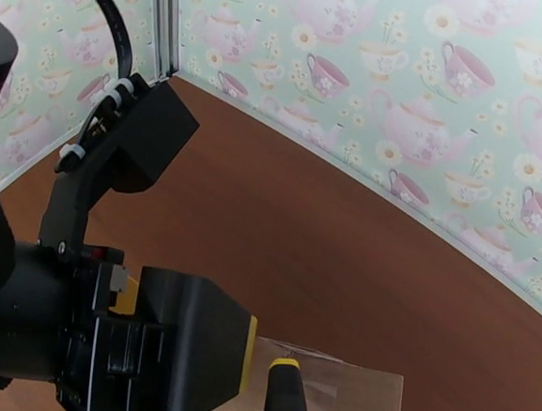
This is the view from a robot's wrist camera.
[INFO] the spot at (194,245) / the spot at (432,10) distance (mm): 368
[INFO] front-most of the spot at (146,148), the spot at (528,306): spot at (146,148)
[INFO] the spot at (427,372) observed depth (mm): 356
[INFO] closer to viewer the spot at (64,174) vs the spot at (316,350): spot at (64,174)
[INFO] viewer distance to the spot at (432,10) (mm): 359
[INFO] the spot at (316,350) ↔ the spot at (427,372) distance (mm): 121
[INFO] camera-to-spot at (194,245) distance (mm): 429
